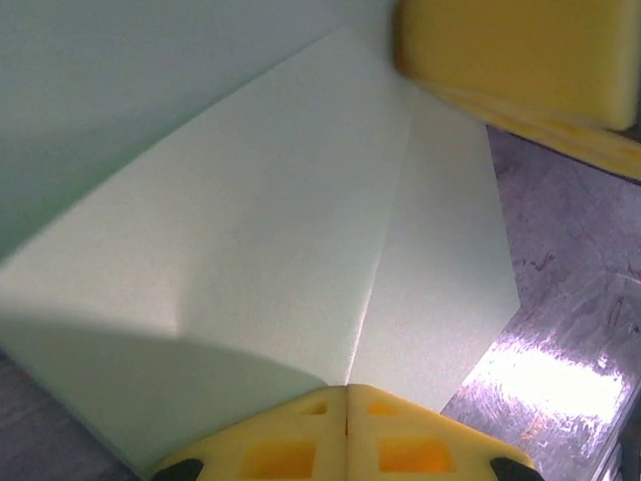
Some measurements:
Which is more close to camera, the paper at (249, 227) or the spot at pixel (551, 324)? paper at (249, 227)
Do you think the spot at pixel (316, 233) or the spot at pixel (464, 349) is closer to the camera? spot at pixel (316, 233)
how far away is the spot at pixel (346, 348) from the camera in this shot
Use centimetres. 9.3
